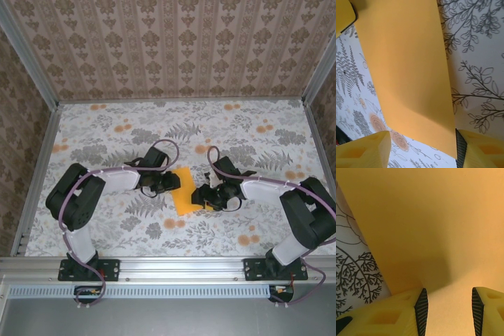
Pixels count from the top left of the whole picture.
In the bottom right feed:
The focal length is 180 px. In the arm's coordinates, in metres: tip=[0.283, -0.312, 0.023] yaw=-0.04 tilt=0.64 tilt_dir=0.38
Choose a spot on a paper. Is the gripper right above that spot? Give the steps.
Paper: at (434, 208)
Going straight down, the gripper lands at: (442, 289)
Error right in the picture ~ -0.004 m
Error up in the picture ~ 0.044 m
Picture right, in the arm's axes = (cos(yaw), sin(yaw)) = (cos(-0.04), sin(-0.04)) = (0.999, -0.040)
Picture up, in the arm's axes = (-sin(yaw), cos(yaw)) = (0.040, 0.999)
Move = error right * picture right + error up * picture up = -0.004 * (0.999, -0.040) + 0.044 * (0.040, 0.999) = (-0.002, 0.044) m
Goal = tip + move = (0.283, -0.312) + (-0.002, 0.044) = (0.281, -0.268) m
Length of the move = sqrt((-0.002)**2 + 0.044**2) = 0.044 m
Lined up (within 0.02 m)? 0.044 >= 0.02, so no
